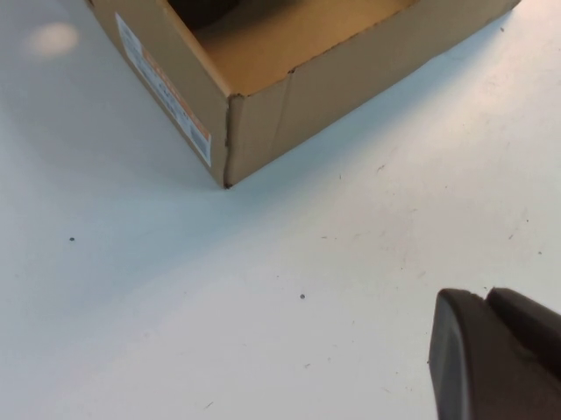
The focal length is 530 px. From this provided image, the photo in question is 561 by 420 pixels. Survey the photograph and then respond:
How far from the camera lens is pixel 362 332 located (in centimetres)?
35.7

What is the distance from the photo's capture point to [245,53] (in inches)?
16.15

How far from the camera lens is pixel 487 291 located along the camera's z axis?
0.380 metres

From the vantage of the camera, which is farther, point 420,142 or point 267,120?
point 420,142

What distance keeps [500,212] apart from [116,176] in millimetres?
282

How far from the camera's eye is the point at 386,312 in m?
0.364

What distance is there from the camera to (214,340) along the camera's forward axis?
1.118 ft

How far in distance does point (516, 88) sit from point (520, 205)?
107mm

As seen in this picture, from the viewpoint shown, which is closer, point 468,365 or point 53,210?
point 468,365

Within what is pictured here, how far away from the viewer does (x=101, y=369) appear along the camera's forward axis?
326mm

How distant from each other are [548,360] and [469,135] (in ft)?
1.218

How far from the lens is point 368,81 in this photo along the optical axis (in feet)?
1.194

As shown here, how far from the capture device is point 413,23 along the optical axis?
12.54 inches

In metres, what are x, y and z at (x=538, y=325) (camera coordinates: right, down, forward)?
(0.045, 0.018, 0.092)

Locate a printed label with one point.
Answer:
[167,87]

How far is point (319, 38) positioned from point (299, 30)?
17 millimetres

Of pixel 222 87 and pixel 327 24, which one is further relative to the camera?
pixel 327 24

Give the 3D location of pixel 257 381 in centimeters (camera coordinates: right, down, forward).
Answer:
(-1.3, 10.1, 33.6)
